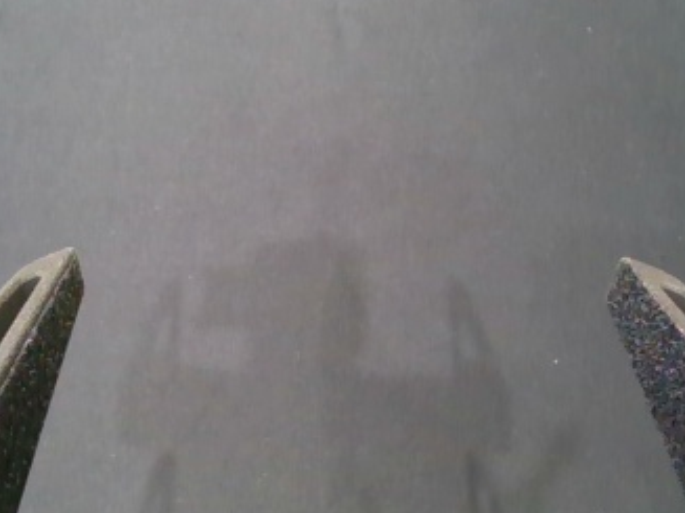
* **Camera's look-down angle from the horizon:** 63 degrees
